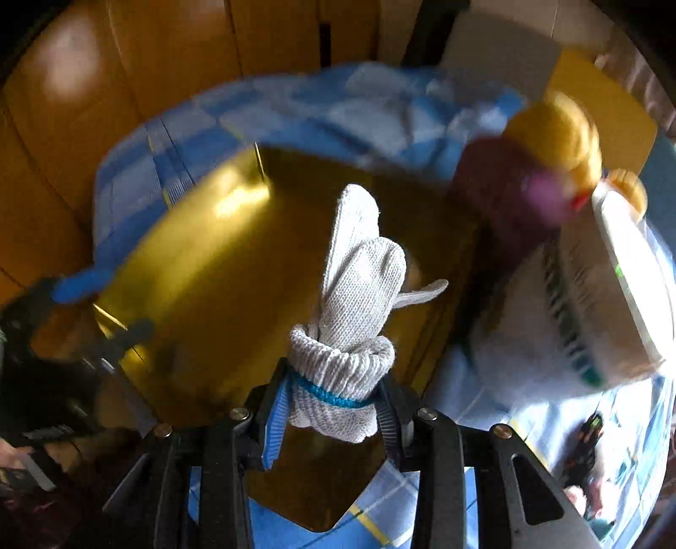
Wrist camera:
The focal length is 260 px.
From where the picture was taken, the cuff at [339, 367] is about 9 centimeters away.
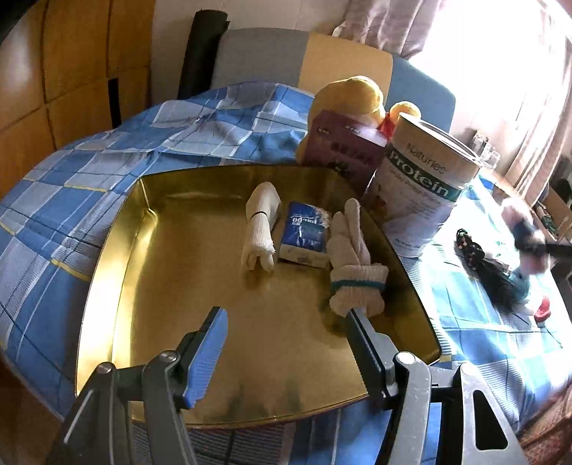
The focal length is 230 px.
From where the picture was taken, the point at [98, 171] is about 35 centimeters away.
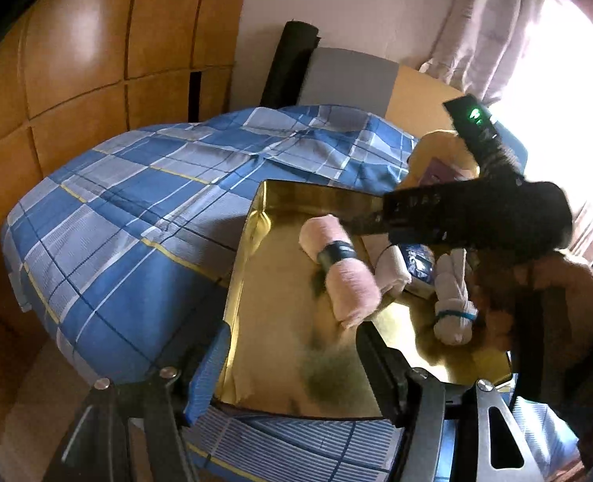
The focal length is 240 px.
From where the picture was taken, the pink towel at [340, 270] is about 21 centimeters away.
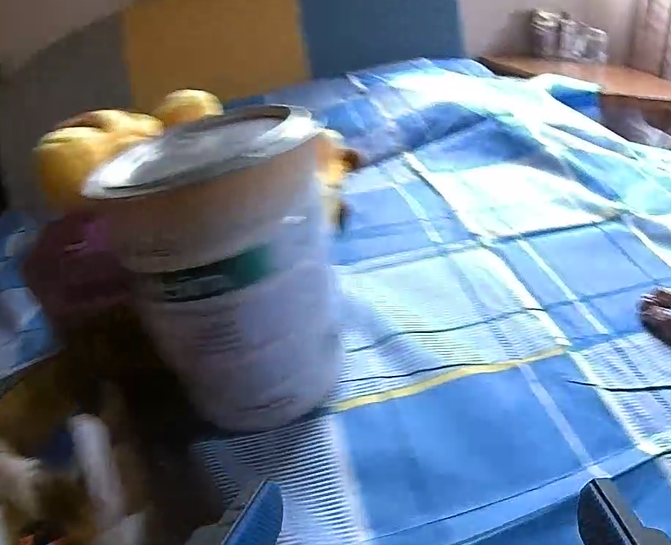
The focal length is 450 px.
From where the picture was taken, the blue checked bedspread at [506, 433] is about 23 centimeters away.
